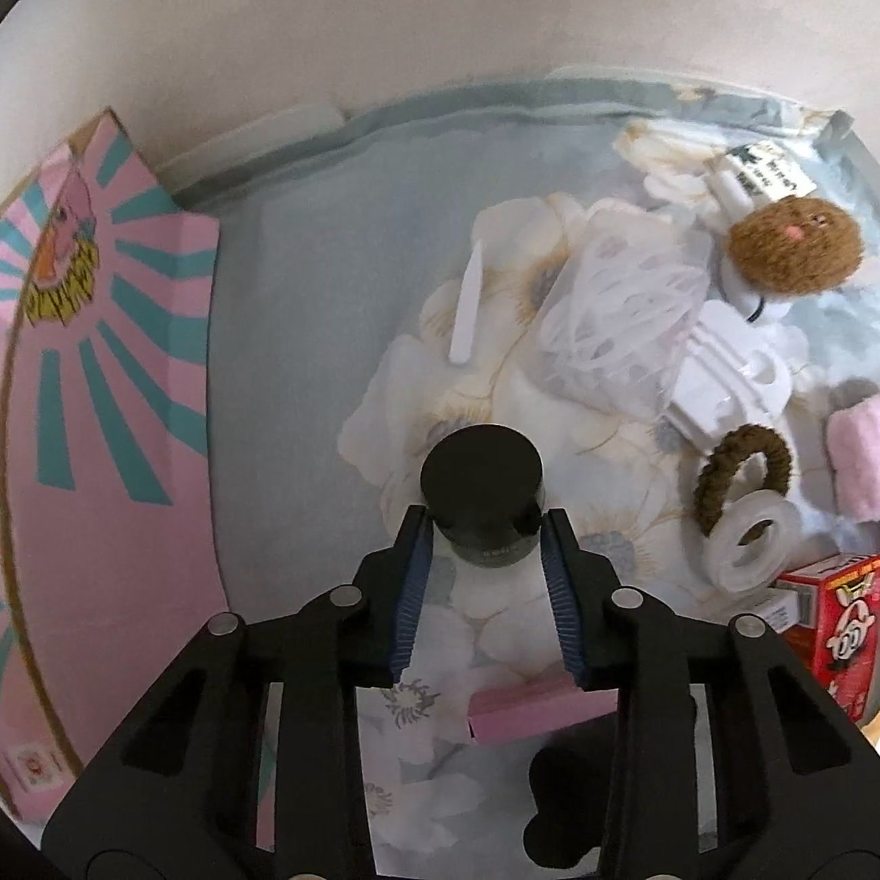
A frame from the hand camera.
- If this photo is mirrored horizontally, which side of the white stick at [466, 311] will the tape roll at [747, 541] be on, left or right?
- Left
- Reading the picture upward from its lower edge, which comes last, the white clip at [723, 386] or the tape roll at [747, 541]?
- The white clip
- If the camera were centred on the white clip at [723, 386] and should pan to centre the pink bar at [541, 711], which pan direction would be an error, left or right?
- Right
- Where would you grab the tape roll at [747, 541], its right or left side, to pull it out toward the nearest side edge of the image?
- Right
- After a top-bottom mirror of this image, would the part of the floral cloth at [285, 339] sit in the right or left half?
- Left
- Which edge of the image, left or right, should be trimmed inward to remove the white clip at [723, 386] while keeping the white stick at [466, 311]?
- Right
